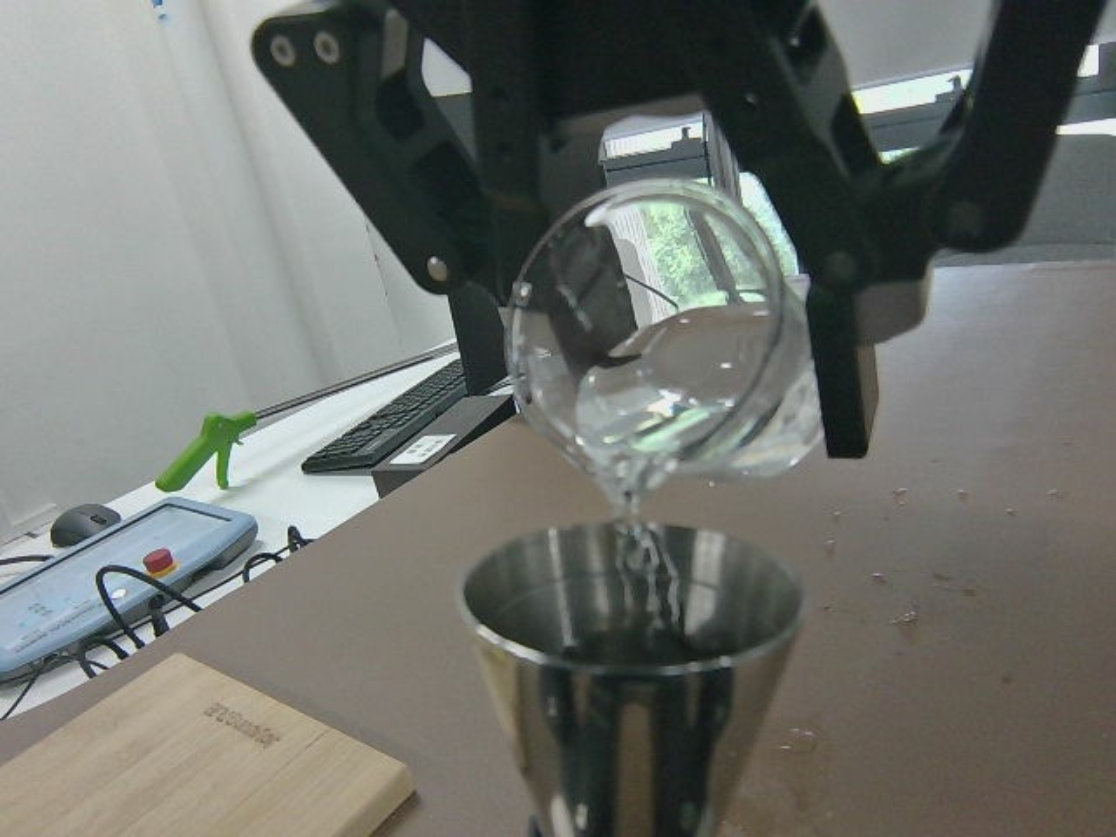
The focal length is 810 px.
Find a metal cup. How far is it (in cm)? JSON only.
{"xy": [633, 733], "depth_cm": 11.3}
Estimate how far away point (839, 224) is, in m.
0.14
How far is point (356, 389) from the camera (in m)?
1.54
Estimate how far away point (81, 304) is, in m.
2.36
